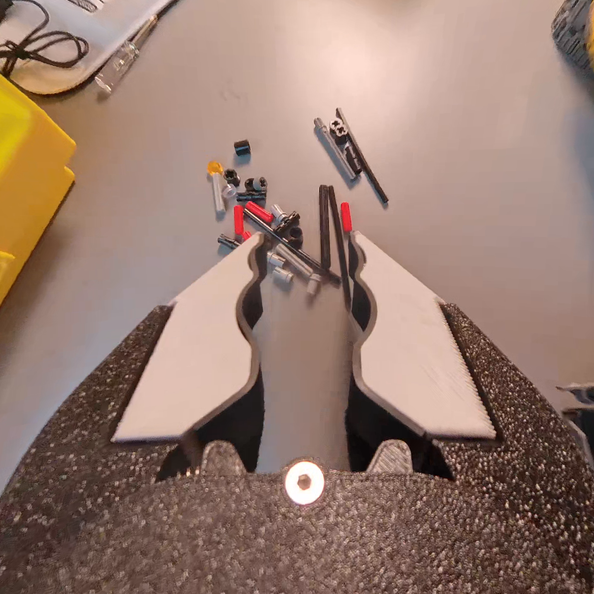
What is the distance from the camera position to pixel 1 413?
0.570 ft

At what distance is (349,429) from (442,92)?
0.191m

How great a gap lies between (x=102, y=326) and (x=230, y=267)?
10.3 cm

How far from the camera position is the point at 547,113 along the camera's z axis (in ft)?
0.562

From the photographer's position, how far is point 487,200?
16.7 cm

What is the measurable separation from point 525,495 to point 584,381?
13.1 centimetres

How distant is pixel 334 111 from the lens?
0.186 metres

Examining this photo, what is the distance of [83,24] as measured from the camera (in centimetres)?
20.9

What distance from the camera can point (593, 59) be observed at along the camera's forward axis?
144 millimetres

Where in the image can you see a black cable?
(34, 46)

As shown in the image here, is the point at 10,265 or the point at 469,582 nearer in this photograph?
the point at 469,582

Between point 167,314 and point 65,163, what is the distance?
135 millimetres

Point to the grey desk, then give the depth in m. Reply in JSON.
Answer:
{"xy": [455, 55], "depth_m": 0.184}

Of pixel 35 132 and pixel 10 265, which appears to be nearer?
pixel 35 132

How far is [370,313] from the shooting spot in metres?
0.100

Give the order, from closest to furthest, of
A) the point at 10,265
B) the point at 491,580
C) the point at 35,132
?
the point at 491,580, the point at 35,132, the point at 10,265

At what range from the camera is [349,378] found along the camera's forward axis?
15.9 centimetres

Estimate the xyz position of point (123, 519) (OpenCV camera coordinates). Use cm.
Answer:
(-2.5, 3.1, 5.2)

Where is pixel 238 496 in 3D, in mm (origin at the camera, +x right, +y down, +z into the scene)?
(-8, 30, 54)
